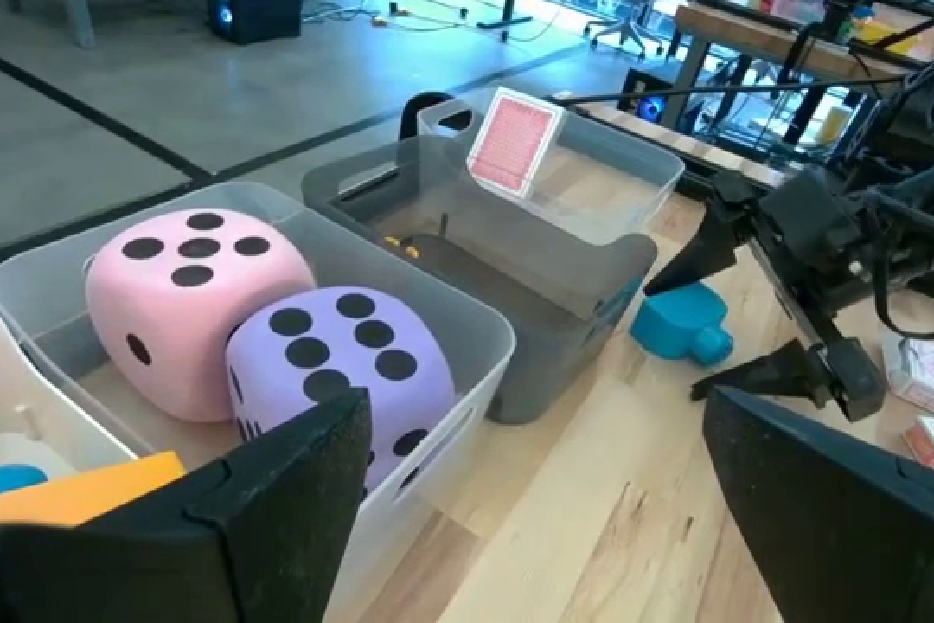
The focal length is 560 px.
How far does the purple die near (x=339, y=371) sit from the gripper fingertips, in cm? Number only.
12.8

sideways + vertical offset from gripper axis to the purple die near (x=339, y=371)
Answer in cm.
left by 7.1; down by 3.8

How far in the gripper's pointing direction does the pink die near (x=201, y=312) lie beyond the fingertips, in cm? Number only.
12.6

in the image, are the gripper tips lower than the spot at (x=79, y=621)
no

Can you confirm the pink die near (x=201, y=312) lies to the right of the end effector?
no

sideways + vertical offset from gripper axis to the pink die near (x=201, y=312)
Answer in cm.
left by 13.6; down by 2.3

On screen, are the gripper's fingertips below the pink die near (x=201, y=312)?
yes

